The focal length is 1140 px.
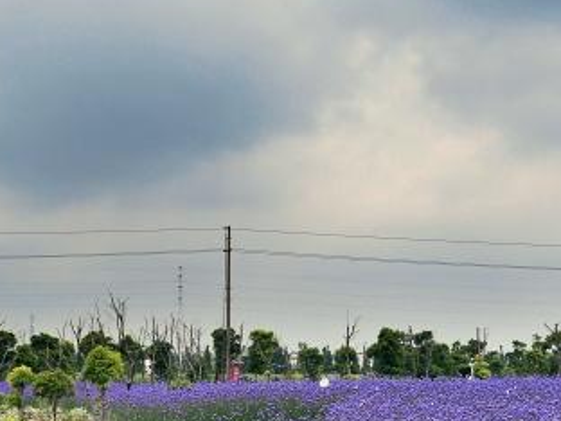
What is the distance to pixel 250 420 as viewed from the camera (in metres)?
16.3

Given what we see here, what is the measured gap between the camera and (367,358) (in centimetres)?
4586

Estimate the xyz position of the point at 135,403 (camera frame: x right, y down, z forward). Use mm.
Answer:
(-2473, 3313, 19227)

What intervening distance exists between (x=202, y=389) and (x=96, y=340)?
20.9 meters

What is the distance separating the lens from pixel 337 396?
18598 mm

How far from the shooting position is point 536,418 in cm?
1076

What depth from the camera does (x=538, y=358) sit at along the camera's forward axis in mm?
42912

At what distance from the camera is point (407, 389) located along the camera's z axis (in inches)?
710

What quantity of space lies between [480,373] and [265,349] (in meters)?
8.43

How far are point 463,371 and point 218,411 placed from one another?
3003 cm

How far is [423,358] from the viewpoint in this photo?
44.8 m

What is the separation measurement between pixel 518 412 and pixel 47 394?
13034mm

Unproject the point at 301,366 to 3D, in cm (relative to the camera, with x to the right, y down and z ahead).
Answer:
(87, 660, 4824)

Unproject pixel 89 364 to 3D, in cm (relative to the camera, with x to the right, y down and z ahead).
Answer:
(-383, 308, 2248)

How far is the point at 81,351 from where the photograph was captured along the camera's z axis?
41888mm

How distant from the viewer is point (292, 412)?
1703cm
